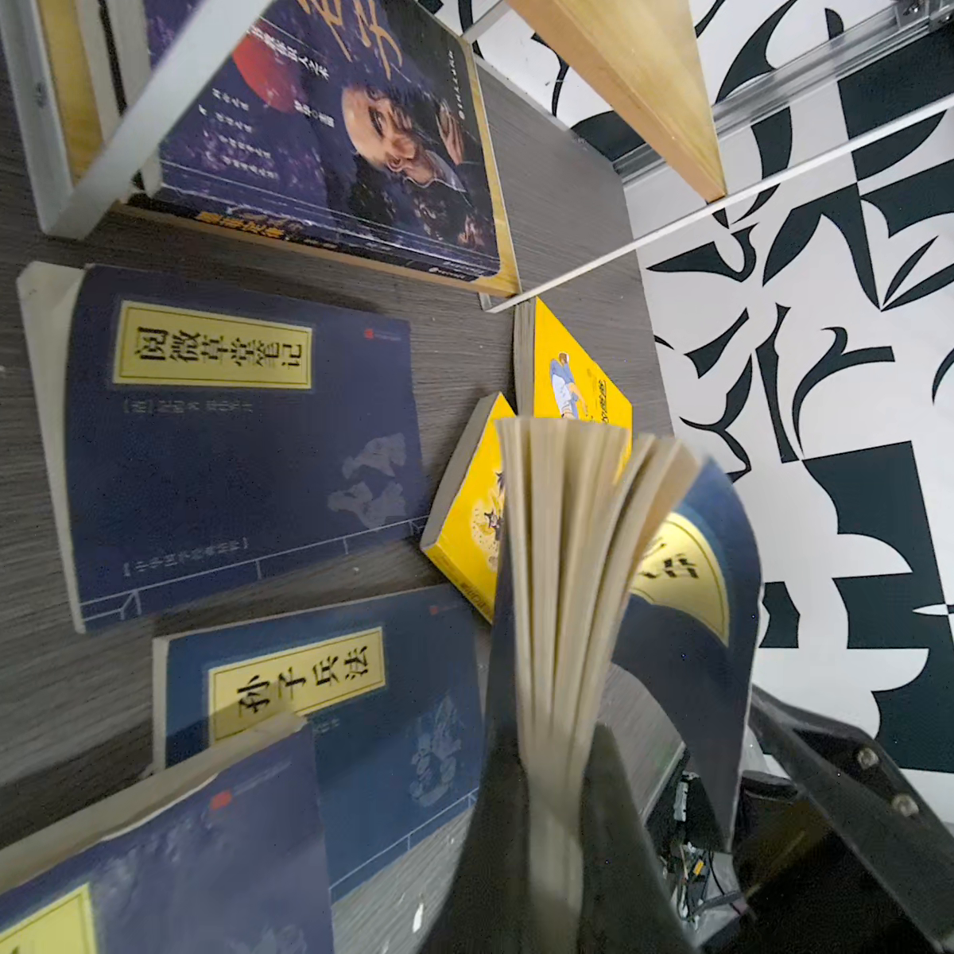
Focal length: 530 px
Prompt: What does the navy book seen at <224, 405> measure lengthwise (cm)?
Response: 18.0 centimeters

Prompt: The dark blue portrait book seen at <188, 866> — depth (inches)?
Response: 7.8 inches

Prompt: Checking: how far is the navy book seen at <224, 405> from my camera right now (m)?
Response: 0.244 meters

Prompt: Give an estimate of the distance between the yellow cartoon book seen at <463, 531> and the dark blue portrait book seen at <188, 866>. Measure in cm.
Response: 19.9 centimeters

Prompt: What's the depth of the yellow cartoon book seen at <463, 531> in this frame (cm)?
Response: 35.4 centimeters

